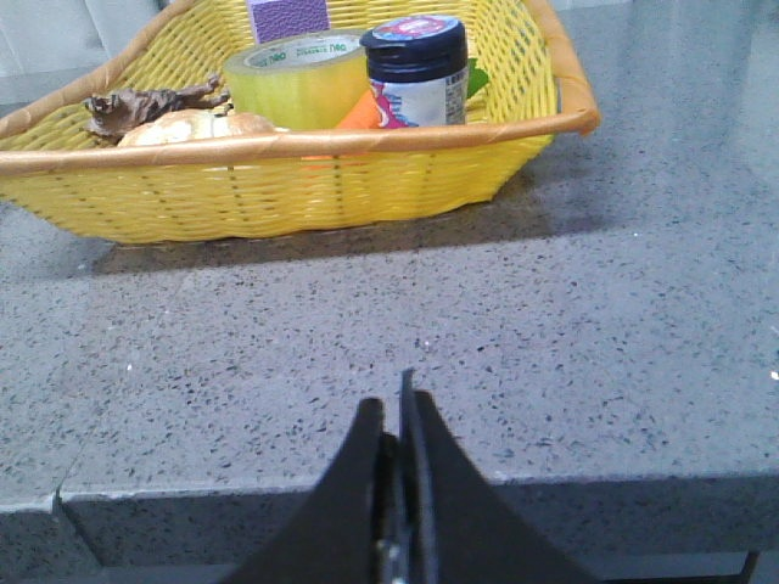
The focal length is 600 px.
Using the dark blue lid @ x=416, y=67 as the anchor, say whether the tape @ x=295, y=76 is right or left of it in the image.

left

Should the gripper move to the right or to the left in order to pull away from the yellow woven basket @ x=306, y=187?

right

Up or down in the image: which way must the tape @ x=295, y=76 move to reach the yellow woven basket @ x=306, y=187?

down

